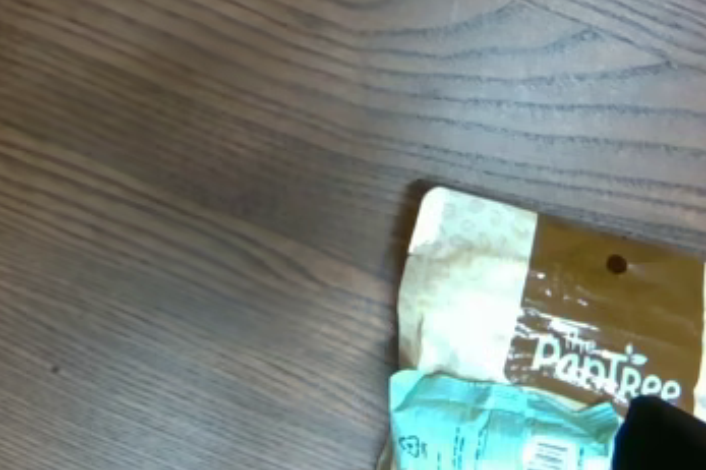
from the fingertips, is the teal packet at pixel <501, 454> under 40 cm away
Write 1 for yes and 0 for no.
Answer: 1
